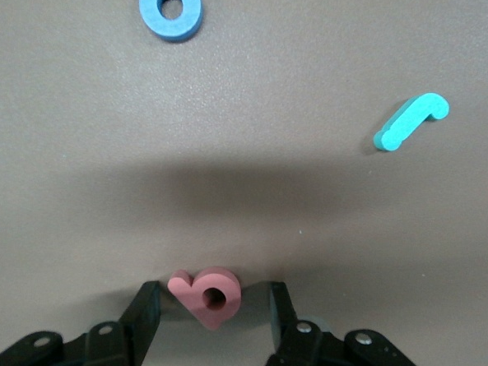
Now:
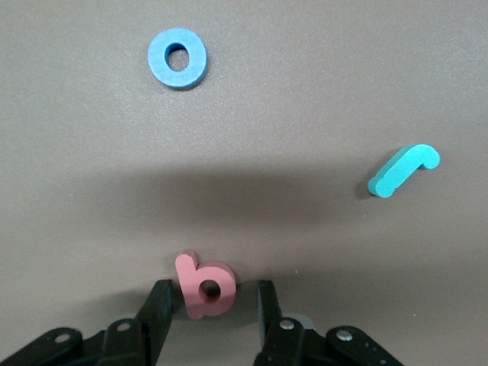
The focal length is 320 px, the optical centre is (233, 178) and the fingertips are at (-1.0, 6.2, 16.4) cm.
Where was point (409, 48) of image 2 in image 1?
out of view
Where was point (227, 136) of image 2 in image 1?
[225, 91]
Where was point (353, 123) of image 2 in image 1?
[357, 74]
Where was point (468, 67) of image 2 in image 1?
[479, 11]
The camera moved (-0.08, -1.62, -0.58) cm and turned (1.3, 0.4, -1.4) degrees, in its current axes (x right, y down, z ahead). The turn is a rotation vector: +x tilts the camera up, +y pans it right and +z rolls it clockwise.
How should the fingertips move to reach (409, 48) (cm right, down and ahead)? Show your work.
In image 1: out of view, so can't triangulate
Estimated depth: about 14.5 cm
Right of the camera = (x - centre x) * depth / focal length = (409 - 233) * 14.5 / 320 = 8.0 cm
Down from the camera = (y - centre y) * depth / focal length = (48 - 178) * 14.5 / 320 = -5.9 cm
From the fingertips = (right, down, depth) - fingertips = (8.0, -5.9, 14.5) - (-1.0, 6.2, 16.4) = (9.0, -12.1, -1.9) cm
Would closing now pinch that exact spot? no
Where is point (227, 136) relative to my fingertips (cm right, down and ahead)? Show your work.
In image 1: (225, 91)
Lens distortion: small
Without the rotation = (225, 91) rotated by (-1.3, -0.4, 1.4) degrees = (225, 99)
Shift in y = 99 - 136 = -37 px
Pixels from centre = 99 - 178 = -79 px
Depth = (focal length * move down - pixels from centre * move ahead) / shift = (320 * (-1.62) - (-79) * (-0.58)) / (-37) = (-518.4 - 45.82) / (-37) = -564.22 / (-37) = 15.2 cm
Right of the camera = (x - centre x) * depth / focal length = (227 - 233) * 15.2 / 320 = -0.3 cm
Down from the camera = (y - centre y) * depth / focal length = (136 - 178) * 15.2 / 320 = -2.0 cm
From the fingertips = (right, down, depth) - fingertips = (-0.3, -2.0, 15.2) - (-1.0, 6.2, 16.4) = (0.7, -8.2, -1.2) cm
Would closing now pinch that exact spot? no
